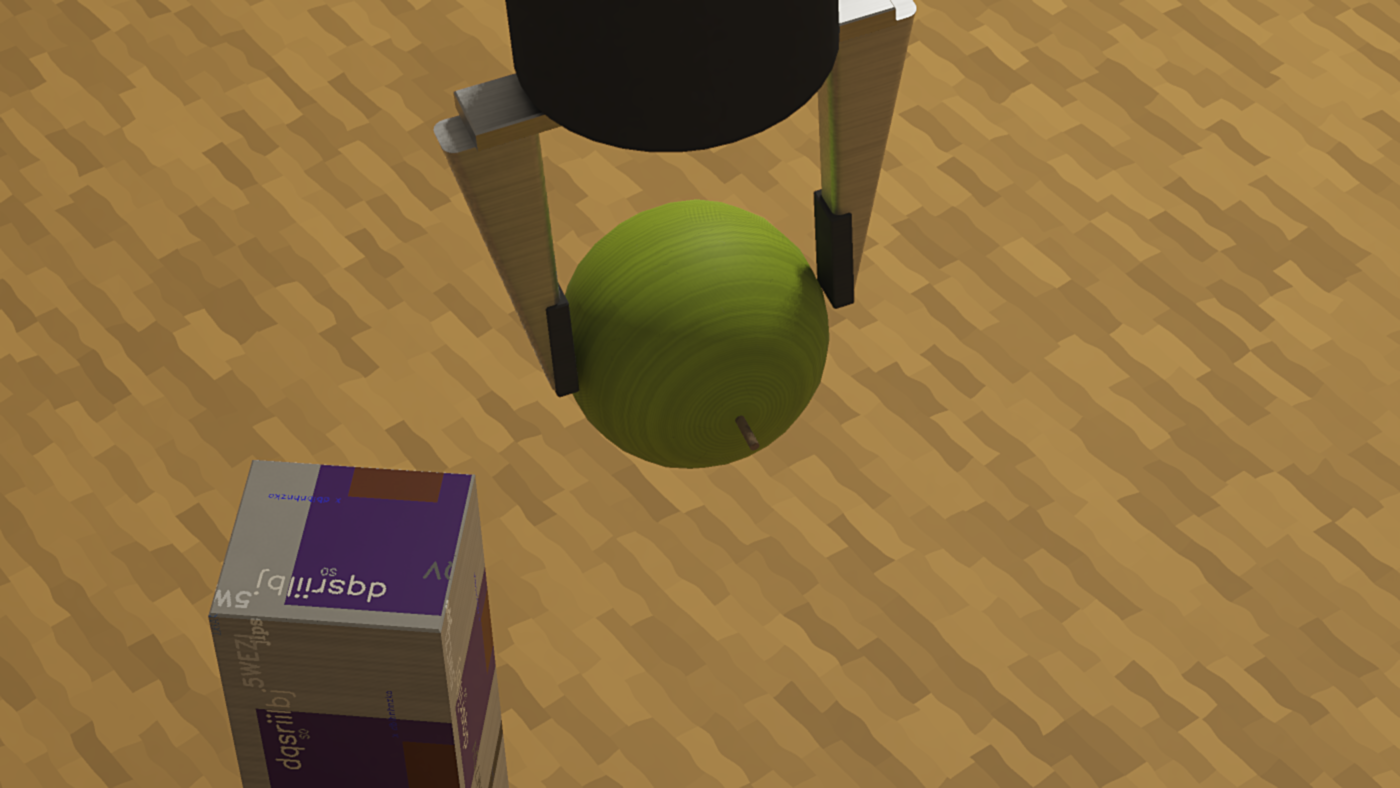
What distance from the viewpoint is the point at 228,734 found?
119.2 centimetres

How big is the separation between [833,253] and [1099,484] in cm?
46.3

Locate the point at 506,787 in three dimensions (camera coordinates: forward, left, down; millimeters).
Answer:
(1128, 67, 135)

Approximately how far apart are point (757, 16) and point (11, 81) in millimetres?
801

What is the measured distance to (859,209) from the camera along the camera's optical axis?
819 millimetres

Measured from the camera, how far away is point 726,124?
28.92 inches

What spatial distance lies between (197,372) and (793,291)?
0.548 metres

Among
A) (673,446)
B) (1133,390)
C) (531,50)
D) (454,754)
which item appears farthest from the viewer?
(1133,390)

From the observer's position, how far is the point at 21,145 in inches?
55.89

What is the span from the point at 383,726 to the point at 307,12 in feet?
1.795

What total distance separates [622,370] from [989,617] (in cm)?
43.5

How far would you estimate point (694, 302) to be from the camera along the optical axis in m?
0.810

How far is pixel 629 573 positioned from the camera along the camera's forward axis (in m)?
1.241

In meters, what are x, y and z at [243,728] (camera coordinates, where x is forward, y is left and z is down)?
(1.020, 0.142, 0.104)

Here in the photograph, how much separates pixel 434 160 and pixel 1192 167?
0.323m

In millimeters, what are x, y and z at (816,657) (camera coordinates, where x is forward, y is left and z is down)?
(1210, -43, 97)

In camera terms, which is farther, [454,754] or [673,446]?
[454,754]

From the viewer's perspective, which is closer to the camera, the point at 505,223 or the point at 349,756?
the point at 505,223

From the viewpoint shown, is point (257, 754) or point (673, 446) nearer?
point (673, 446)

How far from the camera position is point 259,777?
40.85 inches

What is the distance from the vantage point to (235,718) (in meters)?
1.017

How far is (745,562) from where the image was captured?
1243mm

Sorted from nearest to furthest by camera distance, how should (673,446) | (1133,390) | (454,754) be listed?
(673,446), (454,754), (1133,390)
